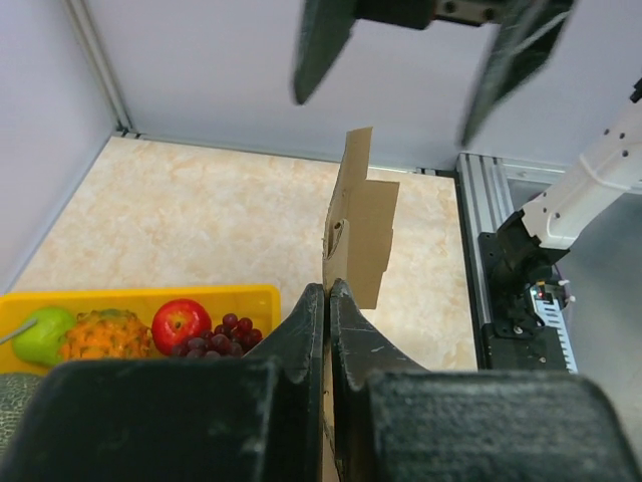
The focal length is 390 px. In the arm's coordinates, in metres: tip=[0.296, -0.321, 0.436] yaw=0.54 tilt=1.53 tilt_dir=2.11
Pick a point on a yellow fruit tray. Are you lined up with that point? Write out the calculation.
Yellow fruit tray: at (257, 301)
Spot straight below the gripper: (319, 466)
Gap right in the image ≈ -0.093 m
Gap up in the image ≈ 0.199 m
Image right, in the arm's axes = (cos(yaw), sin(yaw)) = (cos(0.54), sin(0.54)) = (0.858, 0.514)
Image up, in the arm's axes = (-sin(yaw), cos(yaw)) = (-0.514, 0.858)
Move = gap right * image right + gap up * image up = -0.093 * (0.858, 0.514) + 0.199 * (-0.514, 0.858) = (-0.182, 0.123) m
Target = tip + move = (0.296, -0.321) + (-0.182, 0.123) = (0.114, -0.198) m
Distance to move = sqrt((-0.182)^2 + 0.123^2) = 0.220 m
Lined up (within 0.02 m)? 0.220 >= 0.02, so no
